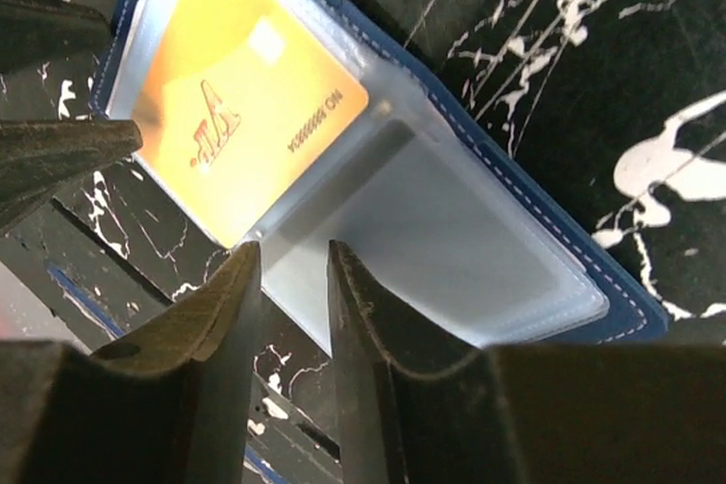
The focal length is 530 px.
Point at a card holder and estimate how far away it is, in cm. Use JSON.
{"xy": [300, 133], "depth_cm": 13.5}
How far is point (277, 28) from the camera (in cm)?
12.3
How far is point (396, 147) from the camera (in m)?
0.123
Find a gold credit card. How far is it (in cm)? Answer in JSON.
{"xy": [242, 102], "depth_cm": 14.1}
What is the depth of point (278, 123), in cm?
13.7
